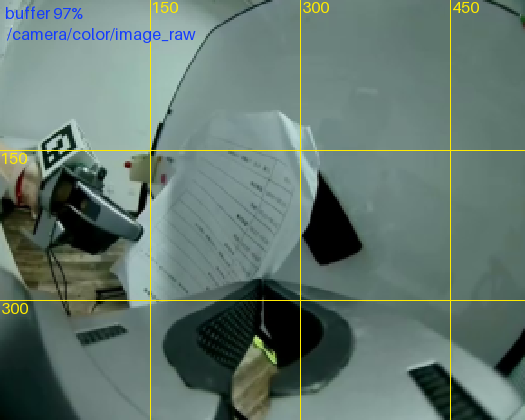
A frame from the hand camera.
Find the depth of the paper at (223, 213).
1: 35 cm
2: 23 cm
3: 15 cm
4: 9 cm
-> 3
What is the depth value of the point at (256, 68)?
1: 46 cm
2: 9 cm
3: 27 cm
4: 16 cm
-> 3
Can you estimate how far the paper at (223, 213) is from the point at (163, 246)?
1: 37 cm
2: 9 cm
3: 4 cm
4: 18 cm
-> 2
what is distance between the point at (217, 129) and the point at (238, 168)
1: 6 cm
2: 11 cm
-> 1
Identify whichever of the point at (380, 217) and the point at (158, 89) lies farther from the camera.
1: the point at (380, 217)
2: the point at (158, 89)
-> 2
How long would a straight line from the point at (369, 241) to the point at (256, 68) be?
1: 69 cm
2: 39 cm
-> 2
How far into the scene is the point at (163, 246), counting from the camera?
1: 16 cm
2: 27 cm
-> 1
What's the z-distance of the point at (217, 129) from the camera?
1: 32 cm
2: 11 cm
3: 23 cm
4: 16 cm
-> 4
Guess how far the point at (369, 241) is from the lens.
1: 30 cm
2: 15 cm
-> 2
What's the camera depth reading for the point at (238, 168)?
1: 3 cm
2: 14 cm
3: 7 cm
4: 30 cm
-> 2
